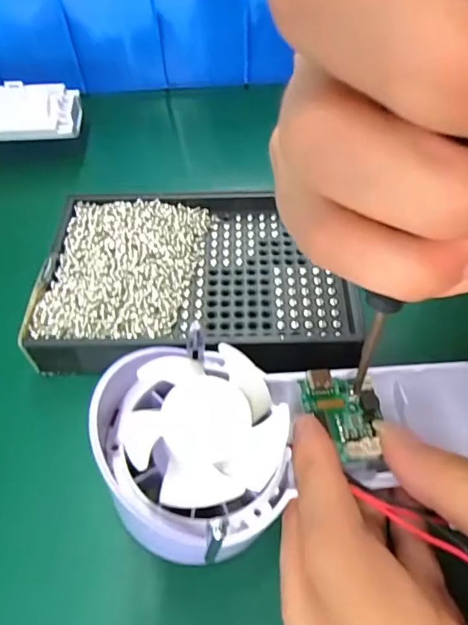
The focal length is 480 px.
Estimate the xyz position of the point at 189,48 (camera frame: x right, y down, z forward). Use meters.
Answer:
(-0.029, -0.172, 0.311)

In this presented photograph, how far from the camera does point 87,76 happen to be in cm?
31.9

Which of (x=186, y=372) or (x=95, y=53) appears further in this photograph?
(x=95, y=53)

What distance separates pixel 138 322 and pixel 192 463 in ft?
0.268

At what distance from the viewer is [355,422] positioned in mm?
166

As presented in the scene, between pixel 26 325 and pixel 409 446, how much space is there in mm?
152

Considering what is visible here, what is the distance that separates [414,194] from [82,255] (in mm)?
149

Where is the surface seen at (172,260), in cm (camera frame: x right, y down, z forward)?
(-2.8, -2.4, 22.1)

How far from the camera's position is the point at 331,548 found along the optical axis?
0.379ft

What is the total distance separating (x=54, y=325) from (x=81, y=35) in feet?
0.673

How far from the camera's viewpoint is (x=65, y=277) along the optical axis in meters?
0.213

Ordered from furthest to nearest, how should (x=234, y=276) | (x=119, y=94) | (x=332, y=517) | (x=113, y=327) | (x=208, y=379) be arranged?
(x=119, y=94)
(x=234, y=276)
(x=113, y=327)
(x=208, y=379)
(x=332, y=517)

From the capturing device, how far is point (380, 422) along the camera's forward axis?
0.163 m

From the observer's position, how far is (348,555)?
0.371ft

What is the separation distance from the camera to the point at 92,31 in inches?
11.69

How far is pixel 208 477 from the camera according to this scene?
0.132 meters

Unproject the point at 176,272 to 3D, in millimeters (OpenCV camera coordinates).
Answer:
(-26, -18, 218)

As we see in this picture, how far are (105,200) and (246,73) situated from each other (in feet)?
0.506

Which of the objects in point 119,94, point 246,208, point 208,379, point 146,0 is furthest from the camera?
point 119,94

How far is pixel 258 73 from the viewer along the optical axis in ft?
1.067

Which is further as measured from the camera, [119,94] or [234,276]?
[119,94]

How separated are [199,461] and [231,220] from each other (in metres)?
0.138

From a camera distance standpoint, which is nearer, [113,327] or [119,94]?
[113,327]
